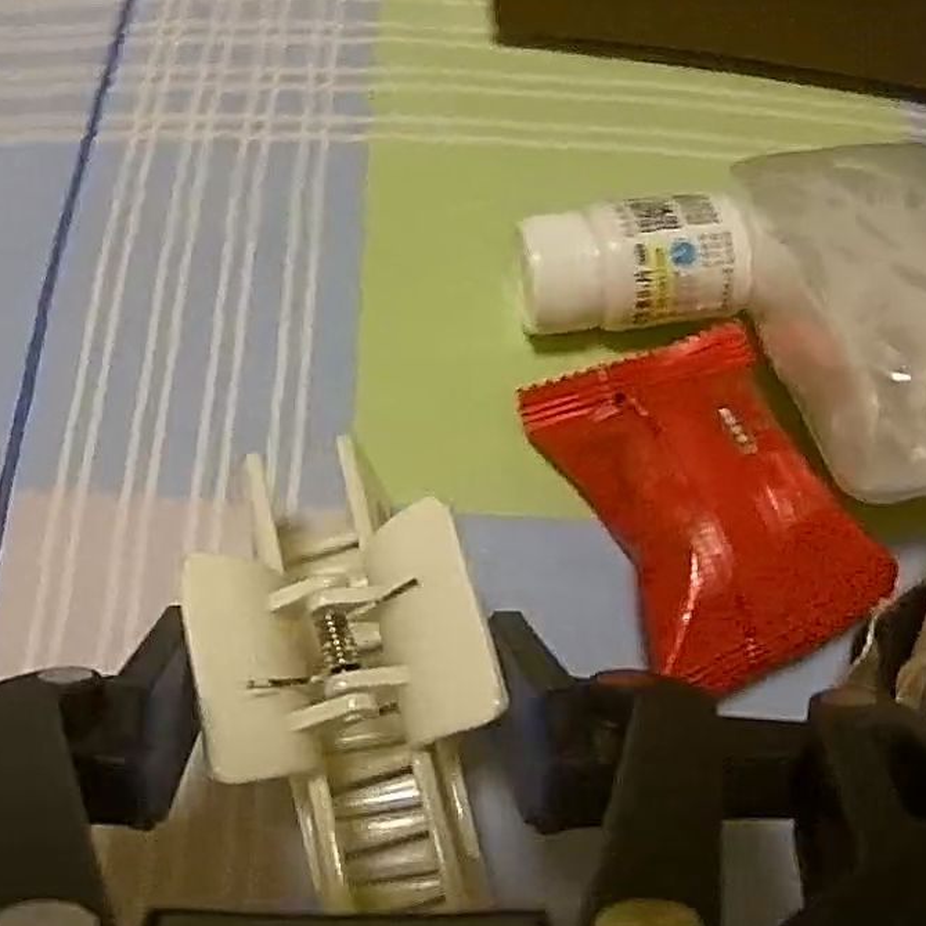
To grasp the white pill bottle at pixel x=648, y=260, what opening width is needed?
roughly 2.6 centimeters

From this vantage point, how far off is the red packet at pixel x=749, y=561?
roughly 16.5 centimeters

